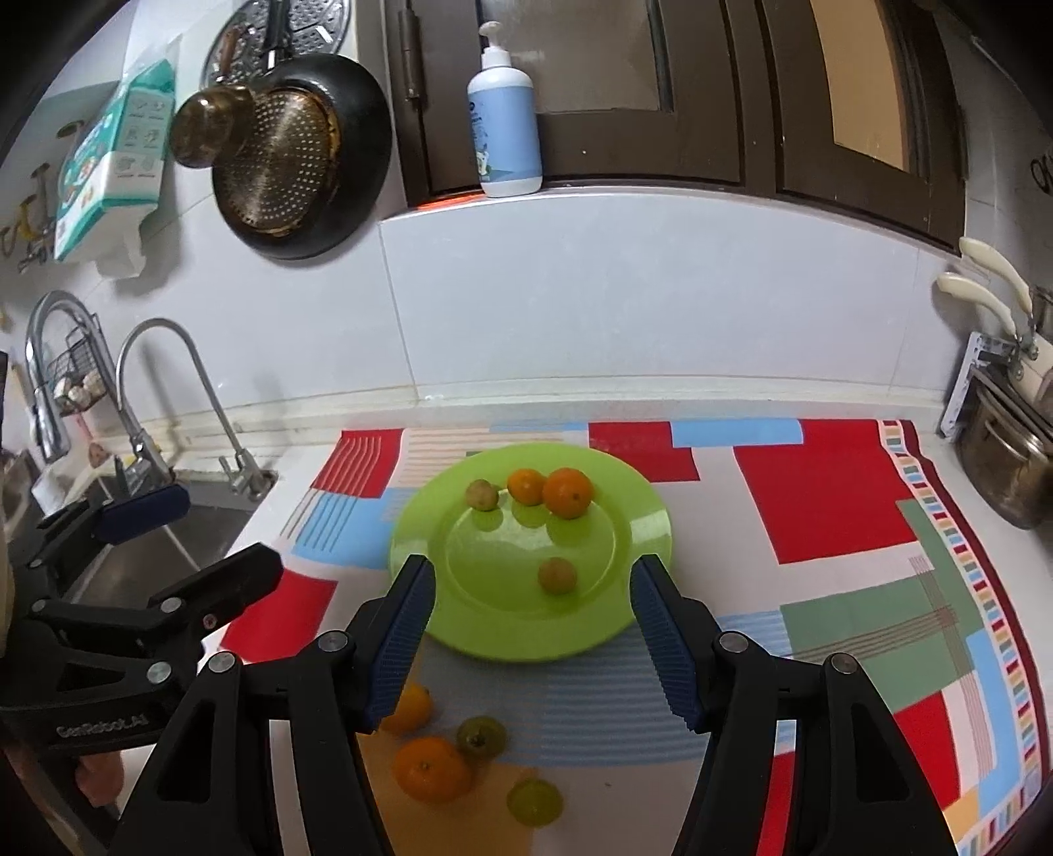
**With y pointing up, when moving the mouse from the large orange at (568, 492) to the smooth green round fruit at (480, 735), is the vertical offset negative or positive?**
negative

**If a point cloud filter discards everything beyond a cutoff distance, which of the large orange at (568, 492) or the smooth green round fruit at (480, 735) could survive while the other is cut?**
the smooth green round fruit

**Reading the picture downward from its upper edge, which comes last, the large orange at (568, 492) or the smooth green round fruit at (480, 735)?**
the smooth green round fruit

**After exchanging the two side halves of this picture, would the right half contain the part of the patchwork cloth at (821, 539)?**
no

